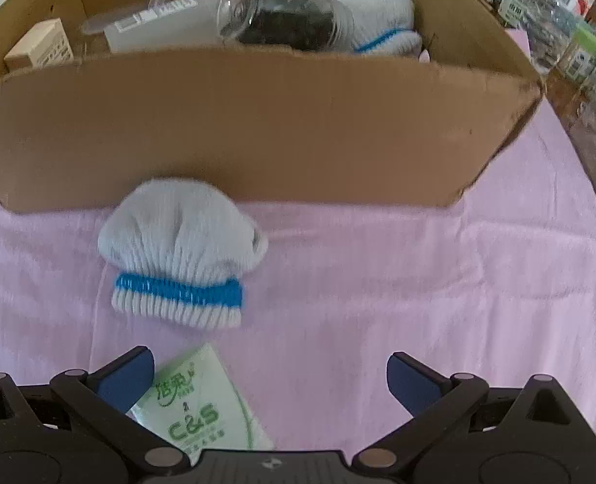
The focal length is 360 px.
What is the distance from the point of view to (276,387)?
0.511 ft

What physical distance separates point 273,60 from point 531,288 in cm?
19.5

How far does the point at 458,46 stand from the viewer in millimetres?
182

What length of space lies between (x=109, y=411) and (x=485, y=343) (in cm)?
18.1

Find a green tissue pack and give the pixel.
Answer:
(201, 406)

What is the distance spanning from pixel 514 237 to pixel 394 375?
0.145 m

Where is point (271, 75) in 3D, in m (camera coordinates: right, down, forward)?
(-0.008, -0.057, 0.114)

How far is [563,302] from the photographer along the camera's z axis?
7.45 inches

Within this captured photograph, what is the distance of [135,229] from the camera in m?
0.148

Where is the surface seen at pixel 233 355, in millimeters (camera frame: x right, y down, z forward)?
(-30, 52, 160)

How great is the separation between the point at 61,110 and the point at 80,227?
88 millimetres

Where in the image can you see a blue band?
(179,290)

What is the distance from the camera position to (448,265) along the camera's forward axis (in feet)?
0.633

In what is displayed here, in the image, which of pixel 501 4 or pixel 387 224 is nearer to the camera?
pixel 387 224

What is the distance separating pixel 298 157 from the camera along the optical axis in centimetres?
15.9

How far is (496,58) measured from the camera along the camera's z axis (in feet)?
0.483

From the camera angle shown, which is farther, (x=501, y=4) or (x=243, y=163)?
(x=501, y=4)

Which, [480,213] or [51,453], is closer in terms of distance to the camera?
[51,453]

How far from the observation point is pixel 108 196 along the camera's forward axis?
0.177 metres
